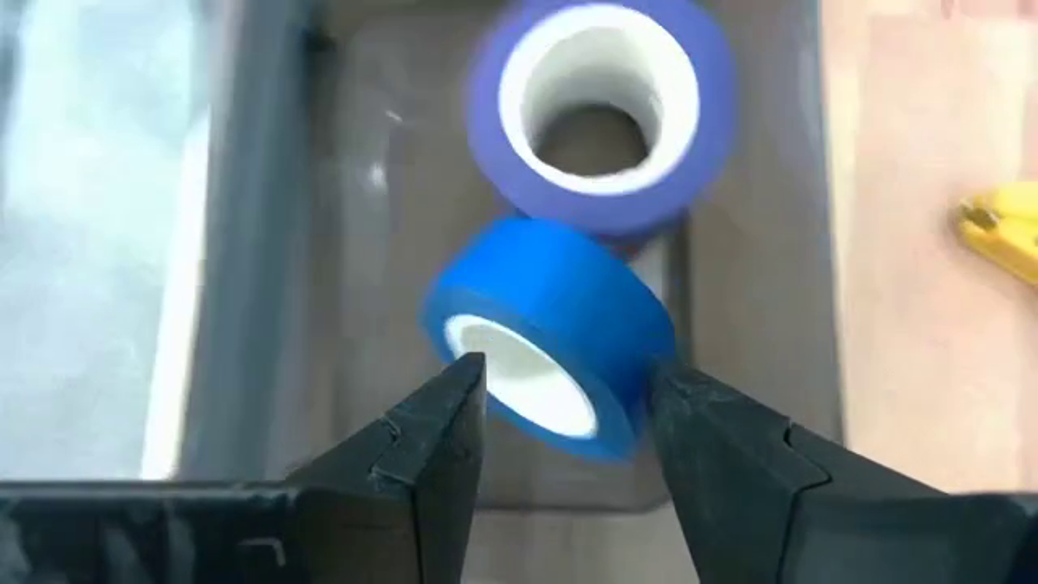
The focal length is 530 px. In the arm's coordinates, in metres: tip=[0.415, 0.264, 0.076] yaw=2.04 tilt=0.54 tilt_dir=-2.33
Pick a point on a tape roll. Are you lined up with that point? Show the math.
Tape roll: at (539, 302)
Where the gripper would land: (571, 388)
Error right in the picture ≈ -0.004 m
Error up in the picture ≈ 0.016 m
Picture right, in the arm's axes = (cos(yaw), sin(yaw)) = (cos(2.04), sin(2.04)) = (-0.452, 0.892)
Picture up, in the arm's axes = (-sin(yaw), cos(yaw)) = (-0.892, -0.452)
Move = error right × picture right + error up × picture up = -0.004 × (-0.452, 0.892) + 0.016 × (-0.892, -0.452) = (-0.012, -0.011) m
New position = tip + move = (0.415, 0.264) + (-0.012, -0.011) = (0.403, 0.253) m
Length of the move = √((-0.012)² + (-0.011)²) = 0.016 m
Lined up (within 0.02 m)? 0.016 < 0.02, so yes
